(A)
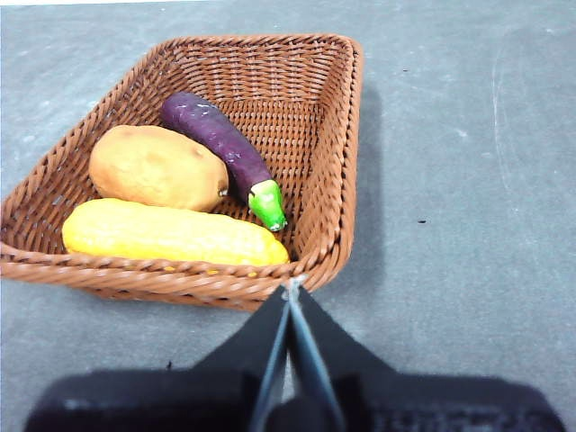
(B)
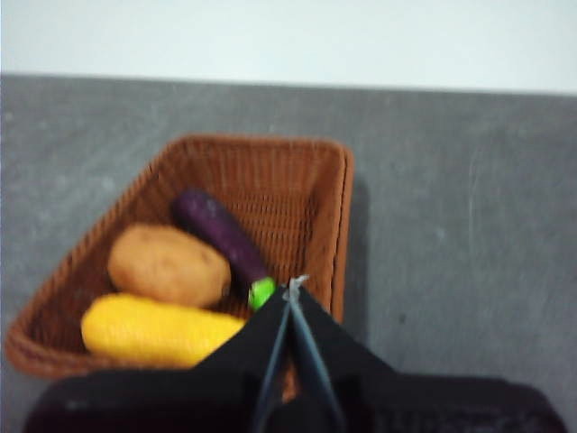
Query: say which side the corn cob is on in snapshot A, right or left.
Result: Left
